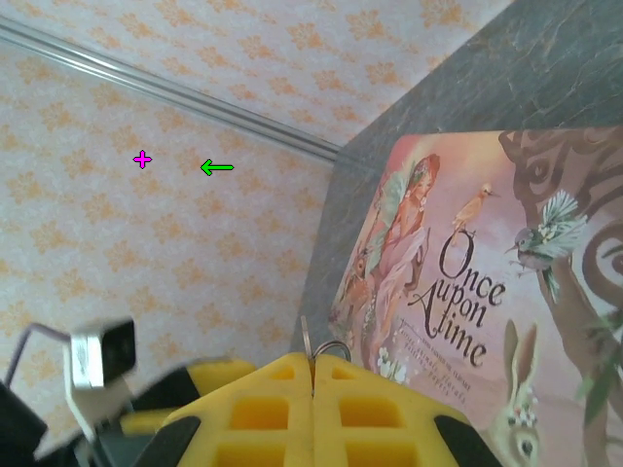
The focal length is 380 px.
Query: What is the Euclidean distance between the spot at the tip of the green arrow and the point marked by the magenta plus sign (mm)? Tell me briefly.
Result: Roughly 115 millimeters in a straight line.
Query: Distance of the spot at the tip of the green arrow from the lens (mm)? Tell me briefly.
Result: Depth: 767 millimeters.
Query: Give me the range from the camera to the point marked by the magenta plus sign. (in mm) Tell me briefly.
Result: About 732 millimeters.
